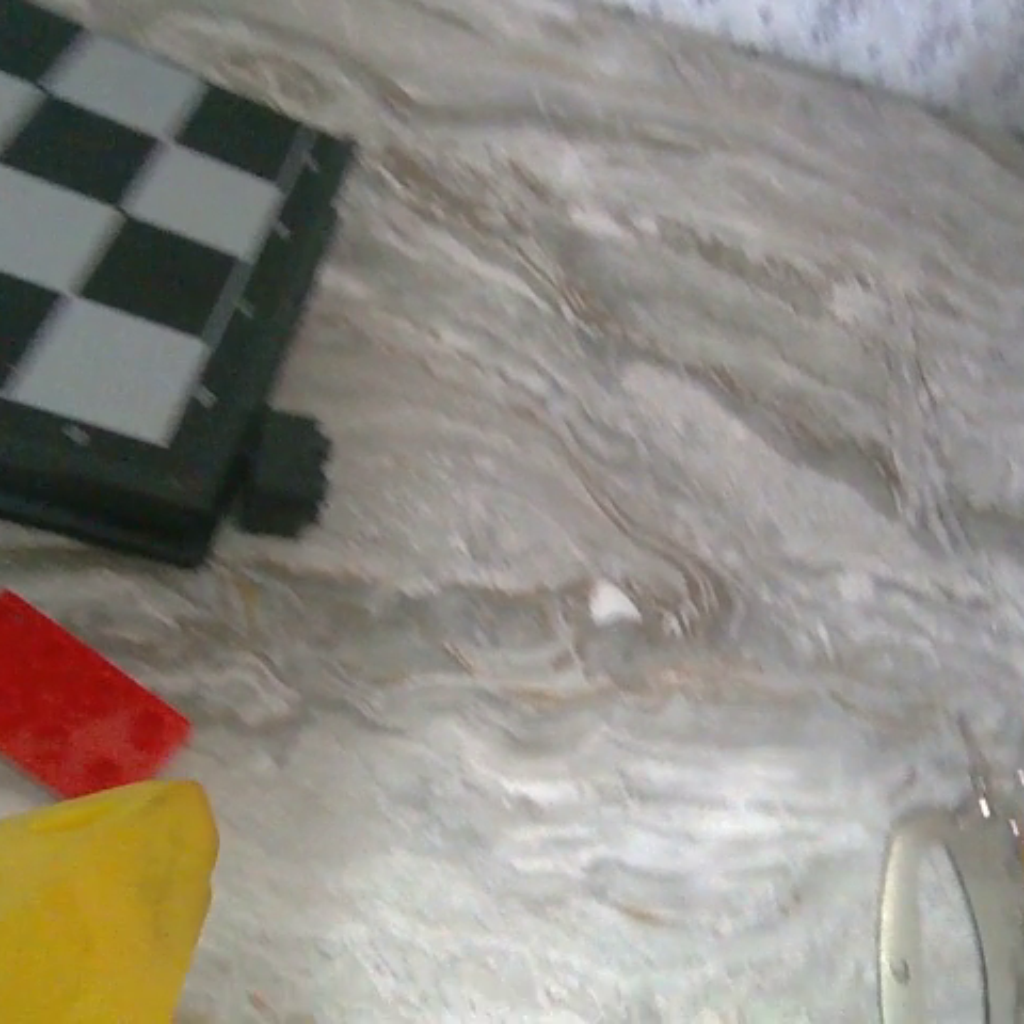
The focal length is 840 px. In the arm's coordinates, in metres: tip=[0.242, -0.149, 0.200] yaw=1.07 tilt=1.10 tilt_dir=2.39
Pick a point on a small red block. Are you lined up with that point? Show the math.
Small red block: pixel (45, 694)
Going straight down, the gripper lands at: (326, 972)
Offset right in the image ≈ -0.087 m
Offset up in the image ≈ 0.059 m
Image right, in the arm's axes = (cos(yaw), sin(yaw)) = (cos(1.07), sin(1.07)) = (0.480, 0.877)
Image up, in the arm's axes = (-sin(yaw), cos(yaw)) = (-0.877, 0.480)
Move = offset right × image right + offset up × image up = -0.087 × (0.480, 0.877) + 0.059 × (-0.877, 0.480) = (-0.094, -0.048) m
Goal = tip + move = (0.242, -0.149) + (-0.094, -0.048) = (0.148, -0.197) m
Length of the move = √((-0.094)² + (-0.048)²) = 0.106 m
Lined up (within 0.02 m)? 0.106 ≥ 0.02, so no
